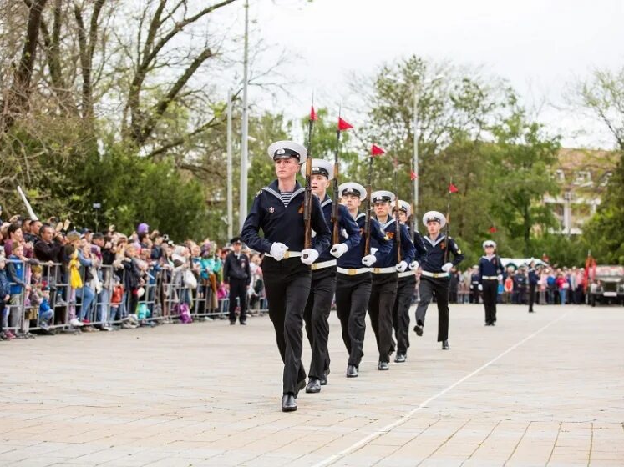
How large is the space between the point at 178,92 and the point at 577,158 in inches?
1681

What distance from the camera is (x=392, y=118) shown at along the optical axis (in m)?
61.2

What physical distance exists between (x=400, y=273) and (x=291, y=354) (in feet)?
22.1

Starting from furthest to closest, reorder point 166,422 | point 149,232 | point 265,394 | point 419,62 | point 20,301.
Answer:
point 419,62, point 149,232, point 20,301, point 265,394, point 166,422

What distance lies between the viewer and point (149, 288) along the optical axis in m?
25.2

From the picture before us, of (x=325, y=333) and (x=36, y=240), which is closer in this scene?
(x=325, y=333)

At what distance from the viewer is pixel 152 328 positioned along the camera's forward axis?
23972mm

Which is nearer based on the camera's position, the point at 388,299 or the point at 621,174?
the point at 388,299

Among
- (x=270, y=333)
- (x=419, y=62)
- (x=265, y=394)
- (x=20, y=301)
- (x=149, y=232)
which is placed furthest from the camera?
(x=419, y=62)

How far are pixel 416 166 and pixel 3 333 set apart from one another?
37318mm

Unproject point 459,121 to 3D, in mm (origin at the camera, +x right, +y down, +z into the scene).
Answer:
(7729, -5873, 62811)

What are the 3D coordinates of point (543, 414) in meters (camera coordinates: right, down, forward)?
(1.87, 1.46, 9.73)

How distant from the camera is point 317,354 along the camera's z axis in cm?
1151

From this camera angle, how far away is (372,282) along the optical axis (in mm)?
14448

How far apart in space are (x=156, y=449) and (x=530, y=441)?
2.52 metres

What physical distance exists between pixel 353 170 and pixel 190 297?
3795 centimetres

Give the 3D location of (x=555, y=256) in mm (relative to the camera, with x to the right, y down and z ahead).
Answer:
(15130, 1425, 74558)

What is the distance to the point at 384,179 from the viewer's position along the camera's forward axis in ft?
200

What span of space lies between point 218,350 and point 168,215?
56.1ft

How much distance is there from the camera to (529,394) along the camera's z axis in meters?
11.2

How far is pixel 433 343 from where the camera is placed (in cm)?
1977

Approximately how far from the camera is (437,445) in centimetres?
796

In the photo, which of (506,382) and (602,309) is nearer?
(506,382)
